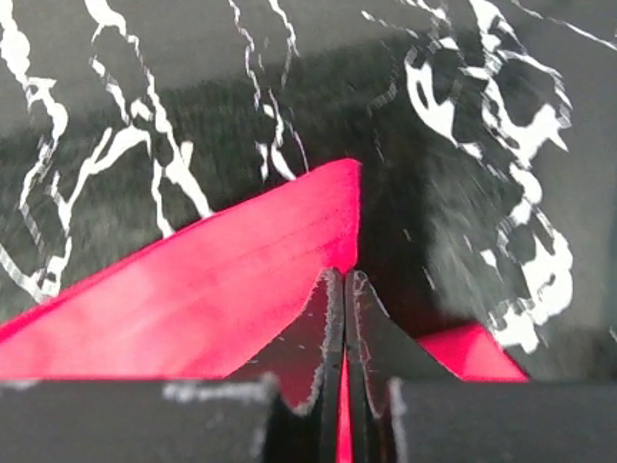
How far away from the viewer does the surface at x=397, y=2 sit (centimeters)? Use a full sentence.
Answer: The camera is separated from the surface at x=397, y=2 by 18.1 centimetres.
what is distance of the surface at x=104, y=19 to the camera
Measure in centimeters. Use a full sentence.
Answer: From the lens, the surface at x=104, y=19 is about 18.8 centimetres away.
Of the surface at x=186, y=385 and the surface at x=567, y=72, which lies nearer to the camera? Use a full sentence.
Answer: Out of the surface at x=186, y=385 and the surface at x=567, y=72, closest to the camera is the surface at x=186, y=385.
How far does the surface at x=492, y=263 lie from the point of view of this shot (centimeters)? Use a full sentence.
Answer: Looking through the camera, the surface at x=492, y=263 is about 19.4 centimetres away.
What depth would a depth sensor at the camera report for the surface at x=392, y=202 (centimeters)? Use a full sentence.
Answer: The range from the camera to the surface at x=392, y=202 is 19.3 centimetres.
